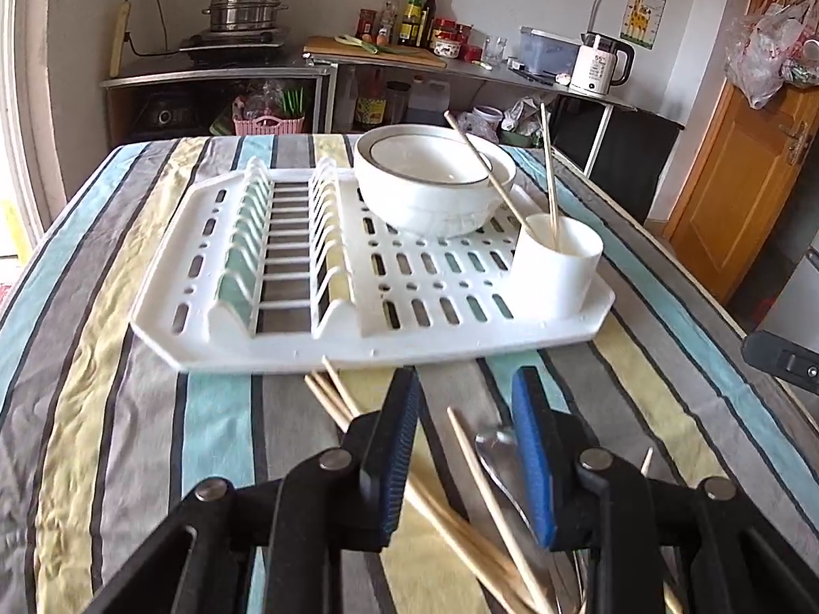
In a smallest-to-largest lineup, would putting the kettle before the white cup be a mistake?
yes

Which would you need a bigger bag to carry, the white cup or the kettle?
the kettle

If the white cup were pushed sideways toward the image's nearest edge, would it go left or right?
right

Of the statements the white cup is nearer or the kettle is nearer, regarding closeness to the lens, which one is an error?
the kettle is nearer

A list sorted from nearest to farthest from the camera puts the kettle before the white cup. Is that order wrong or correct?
wrong

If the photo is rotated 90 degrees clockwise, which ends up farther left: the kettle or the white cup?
the white cup

